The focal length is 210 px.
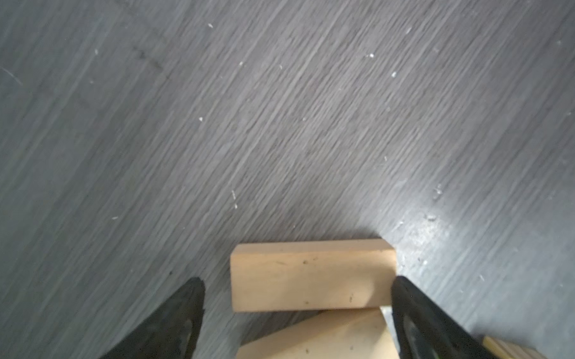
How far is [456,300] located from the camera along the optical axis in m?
0.110

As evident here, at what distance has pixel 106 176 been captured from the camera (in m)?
0.114

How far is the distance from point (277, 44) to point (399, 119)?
0.234ft

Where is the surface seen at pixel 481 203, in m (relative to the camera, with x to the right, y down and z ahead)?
(0.099, 0.011, 0.106)

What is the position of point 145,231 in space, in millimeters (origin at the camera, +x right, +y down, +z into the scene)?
(-73, 25, 114)

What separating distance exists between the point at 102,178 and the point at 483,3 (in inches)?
8.31

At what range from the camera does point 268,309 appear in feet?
0.325

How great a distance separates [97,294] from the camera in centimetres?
11.8

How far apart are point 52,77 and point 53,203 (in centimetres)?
6.1

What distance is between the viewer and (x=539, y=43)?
9.9 cm

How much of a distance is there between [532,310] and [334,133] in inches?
5.23

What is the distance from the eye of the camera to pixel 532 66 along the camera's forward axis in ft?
0.327

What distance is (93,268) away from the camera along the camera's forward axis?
11.8 cm

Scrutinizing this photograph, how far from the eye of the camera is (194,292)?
9.1 cm

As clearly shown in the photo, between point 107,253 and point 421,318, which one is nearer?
point 421,318

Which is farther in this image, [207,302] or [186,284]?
[207,302]

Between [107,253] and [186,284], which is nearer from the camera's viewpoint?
[186,284]

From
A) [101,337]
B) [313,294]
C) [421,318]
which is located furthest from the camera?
[101,337]

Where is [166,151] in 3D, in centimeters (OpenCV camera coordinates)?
(-6.2, -1.4, 11.1)

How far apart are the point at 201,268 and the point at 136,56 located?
4.20 inches

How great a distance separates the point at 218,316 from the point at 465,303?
0.127 m

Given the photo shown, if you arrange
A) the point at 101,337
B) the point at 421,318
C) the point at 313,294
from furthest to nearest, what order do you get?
the point at 101,337, the point at 313,294, the point at 421,318

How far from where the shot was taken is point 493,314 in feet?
0.358
